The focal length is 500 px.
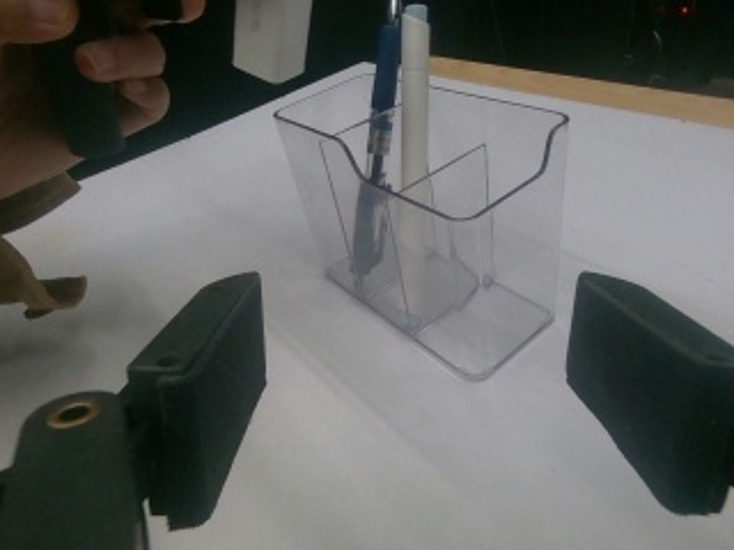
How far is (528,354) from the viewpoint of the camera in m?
0.23

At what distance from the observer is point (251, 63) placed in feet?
0.57

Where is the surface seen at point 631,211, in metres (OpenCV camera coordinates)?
(0.159, -0.038, 0.298)

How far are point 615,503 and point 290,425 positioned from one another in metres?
0.13

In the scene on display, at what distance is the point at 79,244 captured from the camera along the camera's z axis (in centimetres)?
39.1

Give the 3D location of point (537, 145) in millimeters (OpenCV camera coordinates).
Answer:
(68, -51, 198)

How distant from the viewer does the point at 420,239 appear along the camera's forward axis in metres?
0.19

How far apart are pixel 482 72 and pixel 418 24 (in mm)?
401

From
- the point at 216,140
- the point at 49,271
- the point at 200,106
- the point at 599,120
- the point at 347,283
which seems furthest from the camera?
the point at 200,106

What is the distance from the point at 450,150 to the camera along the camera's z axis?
241mm

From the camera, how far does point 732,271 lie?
24.5 cm

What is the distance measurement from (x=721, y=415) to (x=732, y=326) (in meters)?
0.19

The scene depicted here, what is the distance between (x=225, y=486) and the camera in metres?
0.20

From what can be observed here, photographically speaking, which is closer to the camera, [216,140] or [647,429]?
[647,429]

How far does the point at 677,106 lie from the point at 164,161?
0.48 metres

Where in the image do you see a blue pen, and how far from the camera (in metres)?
[379,147], 0.244 metres

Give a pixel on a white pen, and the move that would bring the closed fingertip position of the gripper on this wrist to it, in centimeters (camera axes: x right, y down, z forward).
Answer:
[414, 127], offset (1.3, -7.5, 11.8)

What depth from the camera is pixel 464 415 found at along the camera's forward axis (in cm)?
20.9

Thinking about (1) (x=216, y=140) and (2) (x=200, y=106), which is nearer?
(1) (x=216, y=140)
